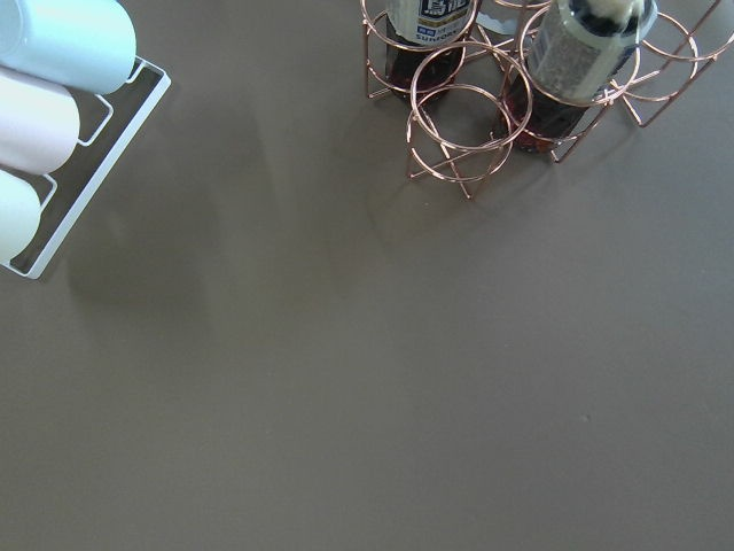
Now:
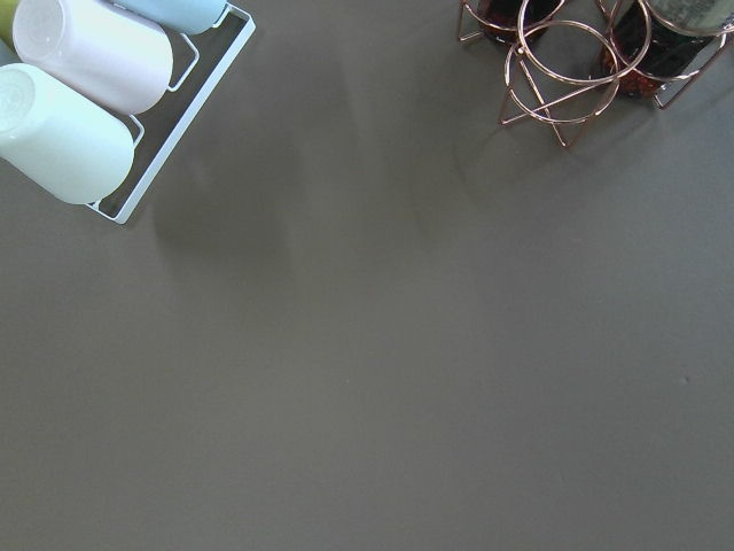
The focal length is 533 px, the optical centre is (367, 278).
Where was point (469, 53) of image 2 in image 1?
[379, 109]
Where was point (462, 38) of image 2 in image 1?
[371, 95]
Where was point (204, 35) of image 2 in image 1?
[118, 90]
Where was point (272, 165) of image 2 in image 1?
[188, 218]
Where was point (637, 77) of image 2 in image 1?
[530, 137]
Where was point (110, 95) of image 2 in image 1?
[14, 159]
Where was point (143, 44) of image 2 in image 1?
[46, 108]
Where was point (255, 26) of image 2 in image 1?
[170, 82]
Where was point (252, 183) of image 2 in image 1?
[169, 235]
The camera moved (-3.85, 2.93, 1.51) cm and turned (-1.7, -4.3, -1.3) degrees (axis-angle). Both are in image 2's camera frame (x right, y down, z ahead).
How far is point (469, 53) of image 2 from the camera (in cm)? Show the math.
Match in image 1: (379, 109)
Lens distortion: small
Without the rotation = (379, 109) rotated by (1.7, 4.3, 1.3) degrees = (424, 91)
Disparity in x = 424 - 469 = -45 px
Pixels from centre = 424 - 367 = 57 px
Depth = (focal length · move right - pixels from centre · move ahead) / disparity = (533 · (-3.85) - 57 · 1.51) / (-45) = (-2052.05 - 86.07) / (-45) = -2138.12 / (-45) = 47.5 cm
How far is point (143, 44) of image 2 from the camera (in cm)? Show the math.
Match in image 1: (46, 108)
Lens distortion: small
Without the rotation = (46, 108) rotated by (1.7, 4.3, 1.3) degrees = (99, 91)
Disparity in y = 91 - 44 = 47 px
Pixels from centre = 91 - 278 = -187 px
Depth = (focal length · move down - pixels from centre · move ahead) / disparity = (533 · 2.93 - (-187) · 1.51) / 47 = (1561.69 - (-282.37)) / 47 = 1844.06 / 47 = 39.2 cm
